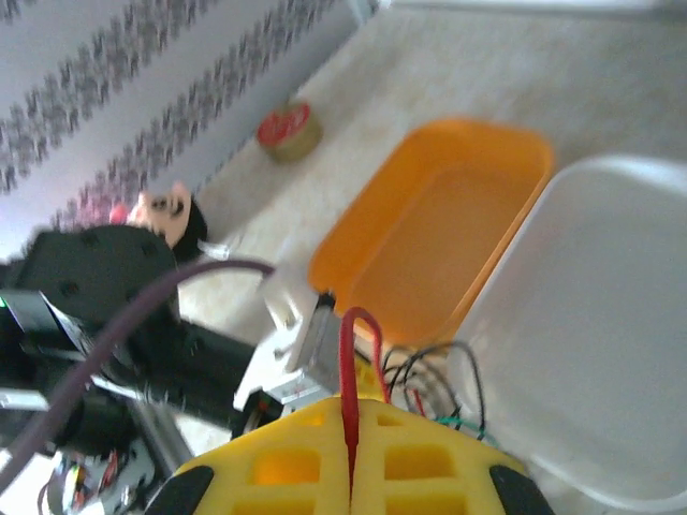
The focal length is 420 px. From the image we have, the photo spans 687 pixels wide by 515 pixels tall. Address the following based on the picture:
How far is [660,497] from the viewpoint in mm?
228

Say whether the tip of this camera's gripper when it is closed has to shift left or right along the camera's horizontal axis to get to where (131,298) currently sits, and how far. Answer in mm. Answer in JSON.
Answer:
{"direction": "left", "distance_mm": 98}

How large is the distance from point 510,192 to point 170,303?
0.357m

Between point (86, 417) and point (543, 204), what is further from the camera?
point (86, 417)

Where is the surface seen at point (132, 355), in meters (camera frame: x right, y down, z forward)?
(-0.108, 0.048, 0.214)

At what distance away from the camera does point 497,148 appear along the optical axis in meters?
0.423

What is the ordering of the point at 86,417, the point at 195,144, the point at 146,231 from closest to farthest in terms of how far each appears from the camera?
the point at 146,231, the point at 86,417, the point at 195,144

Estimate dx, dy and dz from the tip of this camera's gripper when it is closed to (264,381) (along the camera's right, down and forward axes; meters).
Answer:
(-0.041, 0.026, 0.123)

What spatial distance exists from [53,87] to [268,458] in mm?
682

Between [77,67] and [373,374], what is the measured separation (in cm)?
58.9

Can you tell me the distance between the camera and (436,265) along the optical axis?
42.9 centimetres

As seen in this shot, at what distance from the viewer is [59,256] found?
0.194m

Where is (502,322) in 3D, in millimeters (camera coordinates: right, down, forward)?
(136, 51, 359)

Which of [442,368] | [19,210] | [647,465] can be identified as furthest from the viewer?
[19,210]

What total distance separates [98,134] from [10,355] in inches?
19.80

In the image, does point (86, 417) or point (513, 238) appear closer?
point (513, 238)

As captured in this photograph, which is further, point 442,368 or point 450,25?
point 450,25

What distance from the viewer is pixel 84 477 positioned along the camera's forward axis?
1.537 feet

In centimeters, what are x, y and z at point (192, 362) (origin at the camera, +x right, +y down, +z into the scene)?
(-8.9, 5.9, 24.9)

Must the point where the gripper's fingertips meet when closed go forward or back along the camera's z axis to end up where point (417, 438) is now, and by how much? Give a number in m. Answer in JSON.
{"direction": "back", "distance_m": 0.021}

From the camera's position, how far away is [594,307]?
1.133ft

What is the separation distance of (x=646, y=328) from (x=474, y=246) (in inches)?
6.22

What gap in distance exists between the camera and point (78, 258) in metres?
0.196

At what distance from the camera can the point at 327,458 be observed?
66mm

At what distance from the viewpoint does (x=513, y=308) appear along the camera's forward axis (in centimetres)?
36.6

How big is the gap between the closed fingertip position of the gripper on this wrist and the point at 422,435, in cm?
2.5

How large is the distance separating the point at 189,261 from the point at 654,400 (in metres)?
0.532
